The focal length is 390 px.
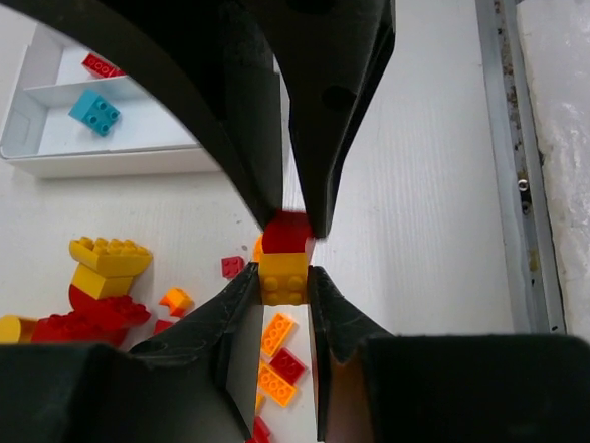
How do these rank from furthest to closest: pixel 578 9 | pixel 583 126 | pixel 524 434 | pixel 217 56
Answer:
1. pixel 578 9
2. pixel 583 126
3. pixel 217 56
4. pixel 524 434

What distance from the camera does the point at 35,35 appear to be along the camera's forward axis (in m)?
0.419

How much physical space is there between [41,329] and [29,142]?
0.217m

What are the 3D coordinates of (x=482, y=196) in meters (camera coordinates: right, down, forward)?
(0.148, -0.019, 0.306)

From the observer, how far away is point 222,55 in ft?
0.280

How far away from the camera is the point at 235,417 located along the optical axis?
0.084 metres

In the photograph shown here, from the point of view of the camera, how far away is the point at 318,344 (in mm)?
76

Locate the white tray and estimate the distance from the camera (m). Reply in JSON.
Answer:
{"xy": [106, 162], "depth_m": 0.361}

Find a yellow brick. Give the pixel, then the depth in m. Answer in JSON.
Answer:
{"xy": [284, 275], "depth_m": 0.127}

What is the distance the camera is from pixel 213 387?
0.064 metres

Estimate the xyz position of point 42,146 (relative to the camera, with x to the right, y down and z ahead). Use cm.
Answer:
(-26.6, -7.9, 41.6)

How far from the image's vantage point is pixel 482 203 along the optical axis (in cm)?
30.5

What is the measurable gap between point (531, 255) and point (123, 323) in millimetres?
316

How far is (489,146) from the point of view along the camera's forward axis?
31.7cm

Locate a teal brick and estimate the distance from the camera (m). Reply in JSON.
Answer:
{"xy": [94, 111], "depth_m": 0.378}

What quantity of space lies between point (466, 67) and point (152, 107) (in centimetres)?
29.8

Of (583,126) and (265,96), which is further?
(583,126)

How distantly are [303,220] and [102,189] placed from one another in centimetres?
31.8

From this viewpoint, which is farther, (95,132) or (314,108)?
(95,132)

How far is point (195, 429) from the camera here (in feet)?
0.196

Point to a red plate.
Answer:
(103, 65)
